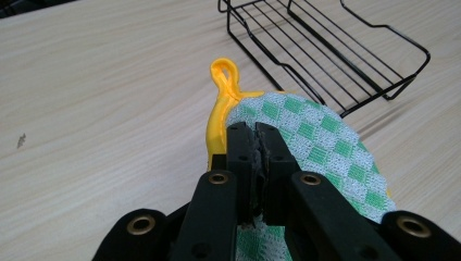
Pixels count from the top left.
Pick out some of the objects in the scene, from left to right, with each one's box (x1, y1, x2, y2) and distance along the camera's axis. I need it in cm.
1. black wire rack: [217, 0, 431, 117], 30.6 cm
2. green checkered cleaning pad: [226, 94, 396, 260], 14.9 cm

